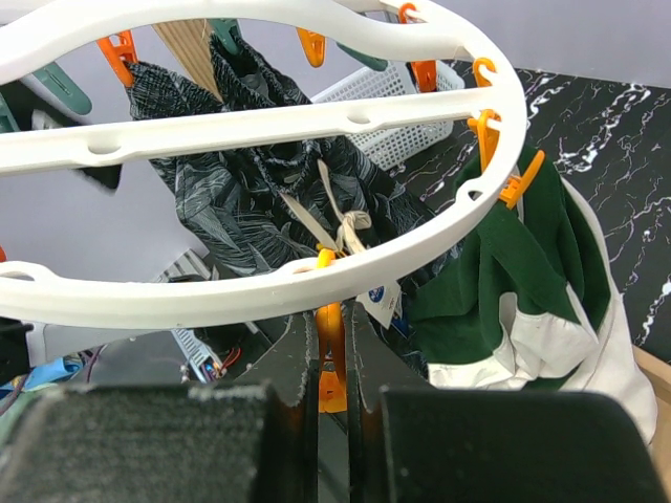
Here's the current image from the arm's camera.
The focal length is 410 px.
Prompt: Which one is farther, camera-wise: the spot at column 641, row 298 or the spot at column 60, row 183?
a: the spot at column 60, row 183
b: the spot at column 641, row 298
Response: a

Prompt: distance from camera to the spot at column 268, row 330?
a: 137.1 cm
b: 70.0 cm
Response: b

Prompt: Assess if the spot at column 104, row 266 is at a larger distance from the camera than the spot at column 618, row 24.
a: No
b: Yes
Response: b

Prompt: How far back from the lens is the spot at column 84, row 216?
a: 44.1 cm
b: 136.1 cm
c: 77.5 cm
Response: c

